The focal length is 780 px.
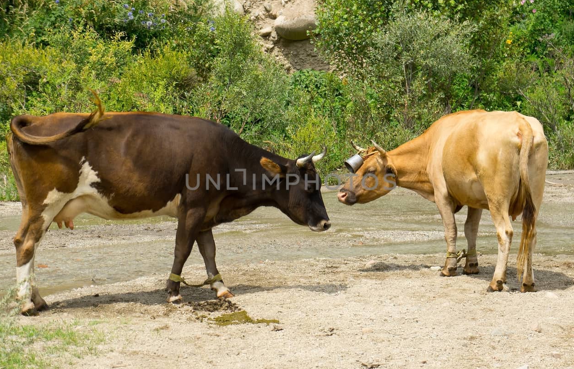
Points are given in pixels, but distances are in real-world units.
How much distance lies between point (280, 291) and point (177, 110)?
12.4 m

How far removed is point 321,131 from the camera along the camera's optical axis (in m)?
18.6

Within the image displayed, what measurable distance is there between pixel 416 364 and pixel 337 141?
1414 cm

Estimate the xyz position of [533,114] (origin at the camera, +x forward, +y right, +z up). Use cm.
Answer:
(2180, 692, 196)

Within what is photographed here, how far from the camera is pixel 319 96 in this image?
22935mm

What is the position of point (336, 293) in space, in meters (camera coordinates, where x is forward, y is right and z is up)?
(7.77, 0.50, -1.09)

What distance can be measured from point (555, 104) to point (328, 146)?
21.8 ft

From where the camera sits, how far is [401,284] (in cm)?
817

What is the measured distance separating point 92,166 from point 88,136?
0.99 feet

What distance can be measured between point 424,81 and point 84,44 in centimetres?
863

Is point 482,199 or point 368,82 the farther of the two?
point 368,82

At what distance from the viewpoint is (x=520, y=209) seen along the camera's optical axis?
8.03 meters

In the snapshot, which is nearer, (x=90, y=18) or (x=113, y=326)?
(x=113, y=326)

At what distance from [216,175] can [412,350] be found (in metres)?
2.87

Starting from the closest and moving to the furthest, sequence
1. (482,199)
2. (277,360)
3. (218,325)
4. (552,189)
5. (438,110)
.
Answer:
(277,360), (218,325), (482,199), (552,189), (438,110)

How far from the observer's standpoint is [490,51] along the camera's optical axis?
21555mm

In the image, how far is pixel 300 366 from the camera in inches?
218

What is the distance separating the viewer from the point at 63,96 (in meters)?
16.4

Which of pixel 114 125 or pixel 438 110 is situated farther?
pixel 438 110

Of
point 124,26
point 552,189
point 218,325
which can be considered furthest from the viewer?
point 124,26

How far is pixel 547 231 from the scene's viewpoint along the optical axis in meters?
11.8

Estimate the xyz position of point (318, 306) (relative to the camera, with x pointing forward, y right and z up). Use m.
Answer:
(7.24, 0.30, -1.13)

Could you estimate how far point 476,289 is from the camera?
7.97m
